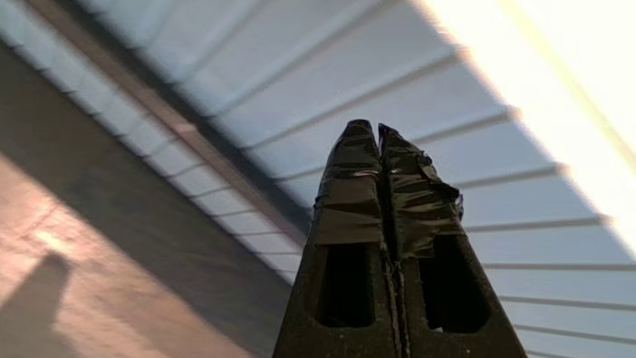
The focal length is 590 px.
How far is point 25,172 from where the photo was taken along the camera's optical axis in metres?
0.462

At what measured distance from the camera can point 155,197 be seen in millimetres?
506

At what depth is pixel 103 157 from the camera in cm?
49.0

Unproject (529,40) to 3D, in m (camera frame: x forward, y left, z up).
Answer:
(0.154, -0.056, 0.037)

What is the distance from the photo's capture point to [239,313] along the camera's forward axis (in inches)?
20.73

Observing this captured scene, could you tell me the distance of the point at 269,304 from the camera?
1.773 feet

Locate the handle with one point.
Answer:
[101, 44]

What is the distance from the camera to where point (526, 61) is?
15.3 cm

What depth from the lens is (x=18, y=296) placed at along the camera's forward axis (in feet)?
1.475

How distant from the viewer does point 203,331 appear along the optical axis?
51.1cm

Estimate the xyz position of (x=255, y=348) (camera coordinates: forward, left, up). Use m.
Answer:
(0.530, 0.056, -0.154)

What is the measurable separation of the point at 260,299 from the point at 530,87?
1.382 feet

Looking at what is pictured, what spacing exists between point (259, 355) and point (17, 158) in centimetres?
26.5
